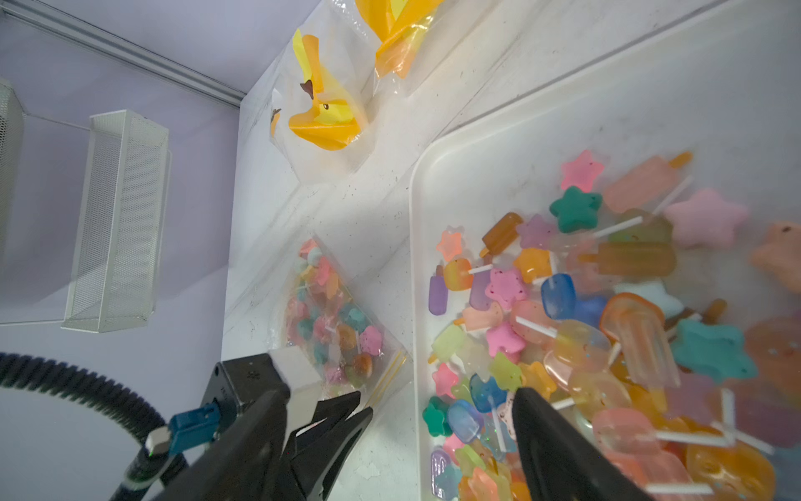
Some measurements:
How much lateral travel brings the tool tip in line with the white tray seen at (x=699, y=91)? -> 13.7 centimetres to the right.
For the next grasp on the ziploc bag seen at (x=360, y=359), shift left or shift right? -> Left.
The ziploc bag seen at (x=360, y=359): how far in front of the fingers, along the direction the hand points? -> Roughly 12.8 centimetres.
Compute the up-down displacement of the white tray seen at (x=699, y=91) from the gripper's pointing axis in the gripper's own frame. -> 8.9 centimetres up.
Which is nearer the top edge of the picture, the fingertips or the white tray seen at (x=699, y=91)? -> The white tray seen at (x=699, y=91).
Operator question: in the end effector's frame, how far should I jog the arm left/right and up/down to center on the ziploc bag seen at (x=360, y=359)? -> 3.4 centimetres to the left and 11.9 centimetres down.
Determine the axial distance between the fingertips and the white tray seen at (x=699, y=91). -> Roughly 8.1 centimetres.
